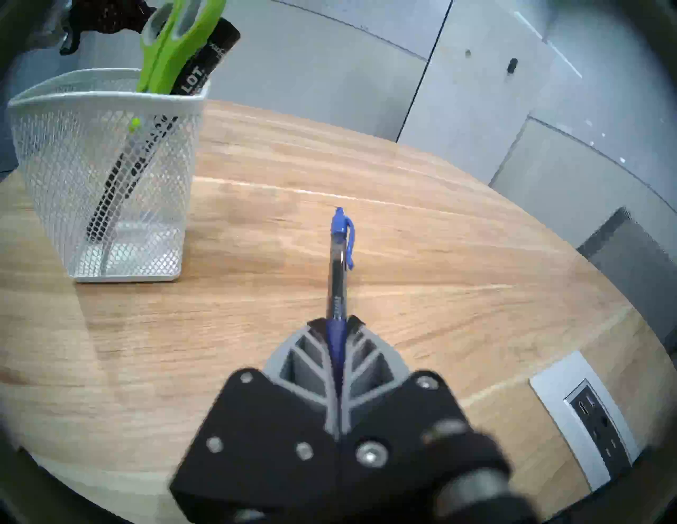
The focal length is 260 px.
Question: Depth of the point at (320, 19) from the viewer? A rough figure will do.
Answer: 1446 millimeters

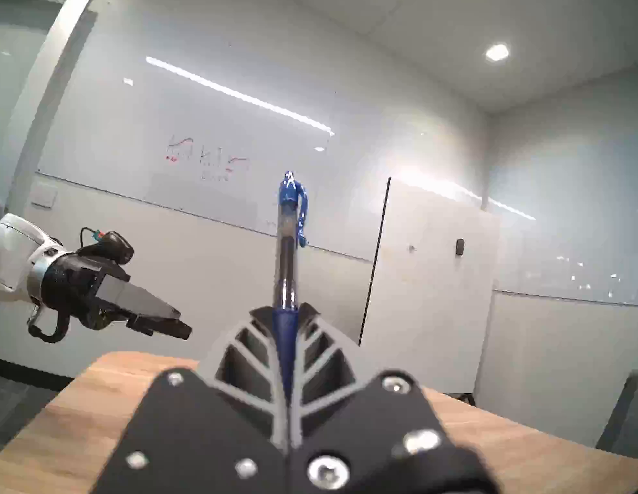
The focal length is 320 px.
Question: Depth of the point at (299, 406) from the viewer? A rough figure will do.
Answer: 76 millimeters

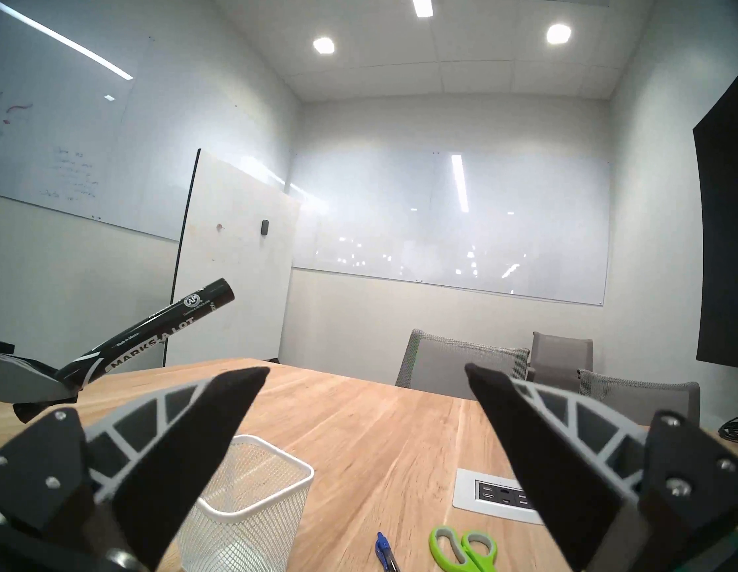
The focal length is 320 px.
Question: Depth of the point at (352, 53) from the viewer? A rough figure will do.
Answer: 2519 millimeters

